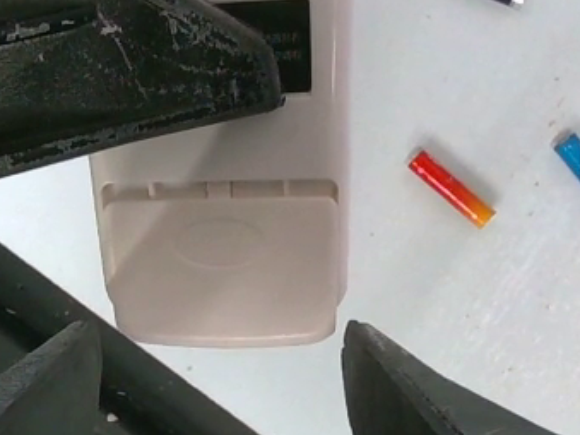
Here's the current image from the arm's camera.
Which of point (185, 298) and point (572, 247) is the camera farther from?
point (572, 247)
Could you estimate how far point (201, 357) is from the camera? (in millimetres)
340 mm
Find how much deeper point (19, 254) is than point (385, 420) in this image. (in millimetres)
246 mm
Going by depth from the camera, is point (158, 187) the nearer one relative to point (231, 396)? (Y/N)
Y
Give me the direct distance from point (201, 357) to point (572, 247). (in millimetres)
183 mm
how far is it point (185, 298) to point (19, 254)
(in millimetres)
244 mm
